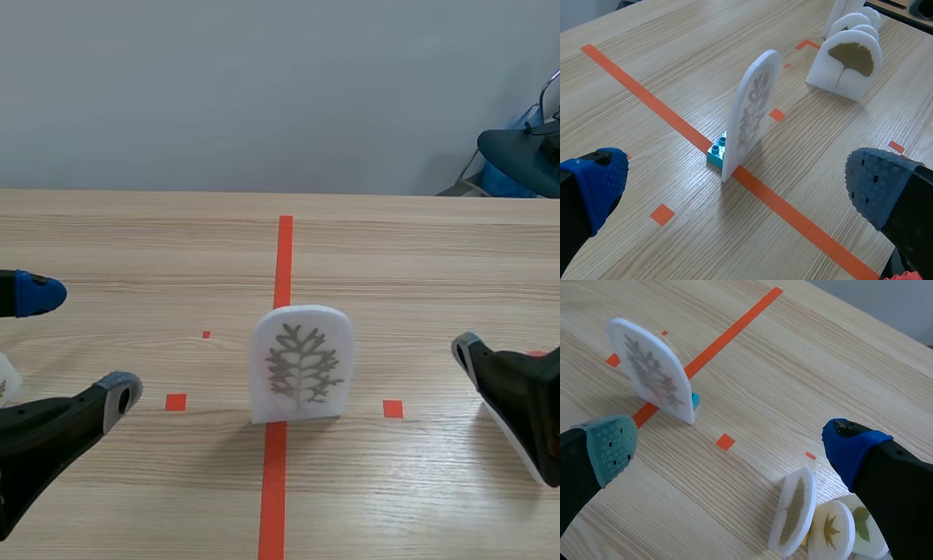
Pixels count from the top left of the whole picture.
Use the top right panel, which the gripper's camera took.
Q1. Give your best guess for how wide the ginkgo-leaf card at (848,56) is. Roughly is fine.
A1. 9cm

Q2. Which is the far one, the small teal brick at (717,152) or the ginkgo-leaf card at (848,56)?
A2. The ginkgo-leaf card

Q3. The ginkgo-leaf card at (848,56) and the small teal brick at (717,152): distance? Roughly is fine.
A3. 24cm

